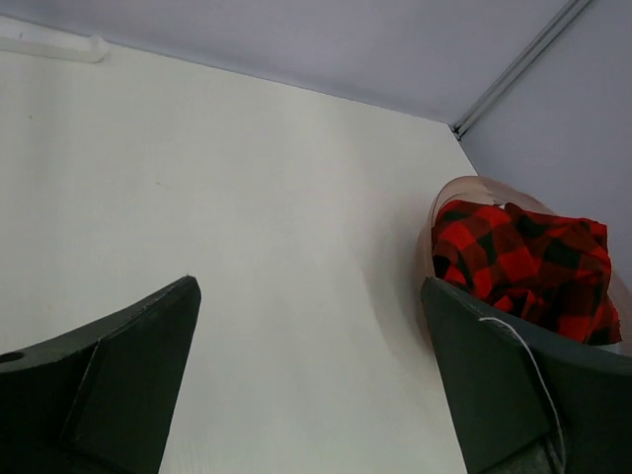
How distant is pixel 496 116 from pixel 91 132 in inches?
34.53

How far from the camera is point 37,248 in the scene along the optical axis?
0.373 meters

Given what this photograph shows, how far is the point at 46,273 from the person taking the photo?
365mm

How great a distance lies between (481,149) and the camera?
0.980 meters

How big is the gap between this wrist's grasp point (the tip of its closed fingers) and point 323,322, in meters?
0.332

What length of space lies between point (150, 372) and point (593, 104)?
0.935 metres

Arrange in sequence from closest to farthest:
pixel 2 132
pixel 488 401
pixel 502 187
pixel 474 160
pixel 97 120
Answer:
pixel 488 401 → pixel 2 132 → pixel 97 120 → pixel 502 187 → pixel 474 160

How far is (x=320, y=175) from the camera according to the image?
0.626 metres

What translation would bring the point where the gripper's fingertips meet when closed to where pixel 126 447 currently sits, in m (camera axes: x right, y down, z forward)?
(-0.045, 0.031, -0.056)

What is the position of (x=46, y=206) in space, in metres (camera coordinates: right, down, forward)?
(-0.284, -0.035, 0.400)

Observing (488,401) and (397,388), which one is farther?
(397,388)

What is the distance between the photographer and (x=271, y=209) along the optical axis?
0.536m

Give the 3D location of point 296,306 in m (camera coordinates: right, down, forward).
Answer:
(-0.025, 0.080, 0.466)

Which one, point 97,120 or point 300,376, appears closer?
point 300,376

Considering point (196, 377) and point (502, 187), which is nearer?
point (196, 377)

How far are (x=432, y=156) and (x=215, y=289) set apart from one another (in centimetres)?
58.8

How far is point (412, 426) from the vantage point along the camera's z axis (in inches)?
17.47

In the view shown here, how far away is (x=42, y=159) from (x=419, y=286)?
496mm

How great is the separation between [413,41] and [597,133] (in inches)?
16.04

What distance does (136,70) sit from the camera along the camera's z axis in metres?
0.574

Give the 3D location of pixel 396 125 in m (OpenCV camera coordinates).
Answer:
(0.172, -0.250, 0.838)

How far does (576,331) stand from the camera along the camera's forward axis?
45.2cm

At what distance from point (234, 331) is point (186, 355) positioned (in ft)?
0.946

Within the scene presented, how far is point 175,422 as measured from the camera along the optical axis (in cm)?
34.2

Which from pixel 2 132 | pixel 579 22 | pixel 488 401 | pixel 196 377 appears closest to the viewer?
pixel 488 401

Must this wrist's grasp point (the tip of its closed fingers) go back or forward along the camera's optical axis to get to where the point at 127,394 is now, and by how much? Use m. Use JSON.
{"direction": "back", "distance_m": 0.056}

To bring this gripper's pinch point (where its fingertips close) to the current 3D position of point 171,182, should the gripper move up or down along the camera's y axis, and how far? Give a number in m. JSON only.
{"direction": "up", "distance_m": 0.094}
